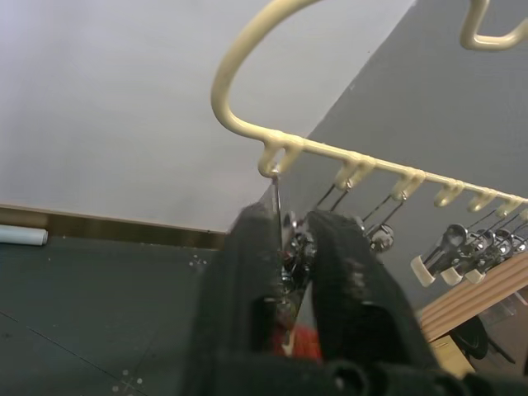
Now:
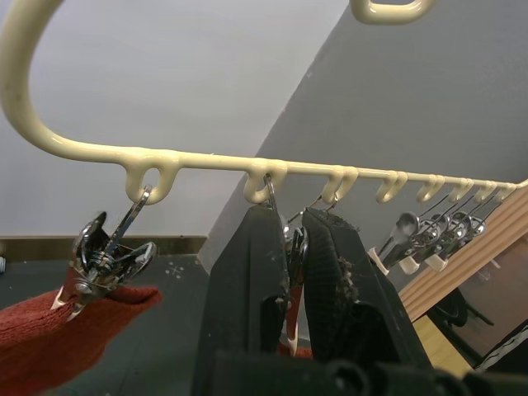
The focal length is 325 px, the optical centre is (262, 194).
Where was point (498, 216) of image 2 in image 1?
out of view
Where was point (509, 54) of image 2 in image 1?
out of view
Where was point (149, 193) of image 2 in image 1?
moved
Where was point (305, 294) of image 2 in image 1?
on the gripper
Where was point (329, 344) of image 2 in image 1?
on the gripper
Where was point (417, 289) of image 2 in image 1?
[441, 308]
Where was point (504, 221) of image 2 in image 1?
out of view
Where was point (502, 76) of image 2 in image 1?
out of view
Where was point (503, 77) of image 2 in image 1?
out of view
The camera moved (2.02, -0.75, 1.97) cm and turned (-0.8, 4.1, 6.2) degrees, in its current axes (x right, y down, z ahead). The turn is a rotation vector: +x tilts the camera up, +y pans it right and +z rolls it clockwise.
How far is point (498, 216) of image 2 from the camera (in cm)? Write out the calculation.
Same point in image 1: out of view, so can't triangulate
Depth by eye ≈ 42.7 cm
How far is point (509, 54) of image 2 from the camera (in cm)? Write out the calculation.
Same point in image 1: out of view, so can't triangulate
Depth by eye ≈ 58.3 cm
